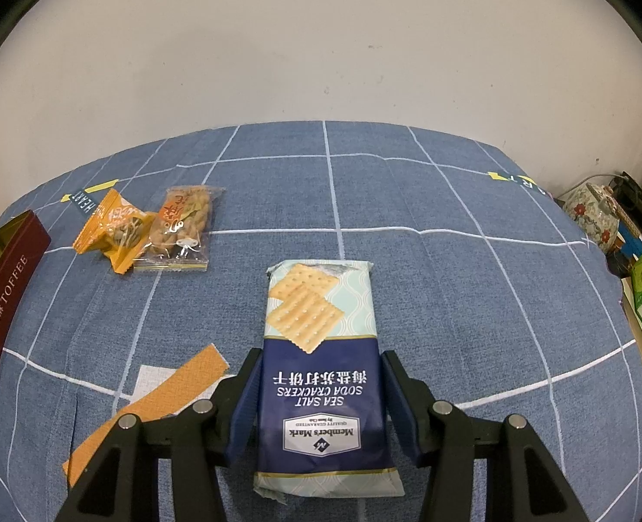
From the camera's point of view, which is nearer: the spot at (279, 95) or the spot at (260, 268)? The spot at (260, 268)
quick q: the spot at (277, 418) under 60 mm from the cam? Nope
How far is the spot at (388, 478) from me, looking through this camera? 73 mm
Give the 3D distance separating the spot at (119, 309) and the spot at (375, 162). 265 mm
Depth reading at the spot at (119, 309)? 137 mm
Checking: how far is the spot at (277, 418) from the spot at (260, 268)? 95 mm
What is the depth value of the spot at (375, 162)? 264 mm
